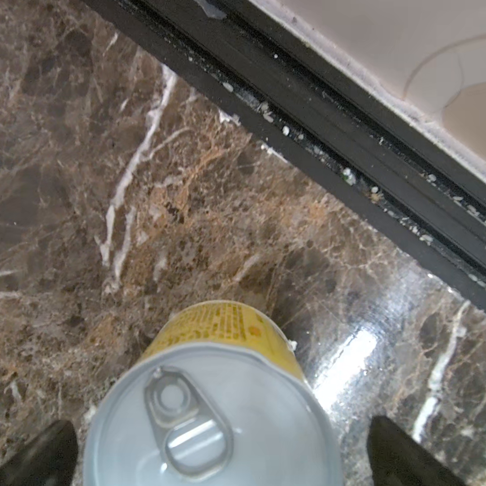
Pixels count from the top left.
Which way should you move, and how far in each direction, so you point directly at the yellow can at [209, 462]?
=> 0.002 meters left, 0.003 meters down
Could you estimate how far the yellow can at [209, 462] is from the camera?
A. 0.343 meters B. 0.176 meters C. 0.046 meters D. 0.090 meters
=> D
